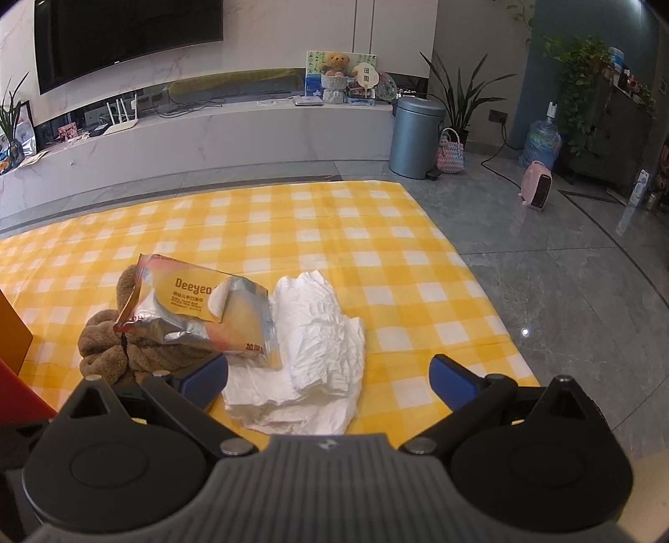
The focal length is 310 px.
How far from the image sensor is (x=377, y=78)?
1412mm

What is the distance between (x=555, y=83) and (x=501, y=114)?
1.883 feet

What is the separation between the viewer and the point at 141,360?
0.641ft

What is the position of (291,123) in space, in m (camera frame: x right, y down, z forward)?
(-0.182, -0.760, 1.376)

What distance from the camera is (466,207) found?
1.286m

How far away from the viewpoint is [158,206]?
0.425 metres

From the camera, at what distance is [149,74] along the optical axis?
1.198m

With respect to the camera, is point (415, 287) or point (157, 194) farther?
point (157, 194)

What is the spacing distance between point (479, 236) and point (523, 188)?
24.64 inches

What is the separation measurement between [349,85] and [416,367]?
5.203ft

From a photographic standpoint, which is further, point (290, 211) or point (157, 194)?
point (157, 194)

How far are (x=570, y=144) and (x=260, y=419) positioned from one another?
257.5cm

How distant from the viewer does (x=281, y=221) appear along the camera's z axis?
1.310ft

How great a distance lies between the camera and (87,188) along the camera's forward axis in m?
1.312

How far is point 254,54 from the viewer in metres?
1.279

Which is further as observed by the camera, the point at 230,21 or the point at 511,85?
the point at 511,85

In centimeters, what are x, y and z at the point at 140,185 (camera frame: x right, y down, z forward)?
(-96.2, -49.0, 134.1)

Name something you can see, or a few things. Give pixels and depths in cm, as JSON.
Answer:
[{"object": "checked yellow cloth", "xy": [334, 234], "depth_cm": 38.0}]
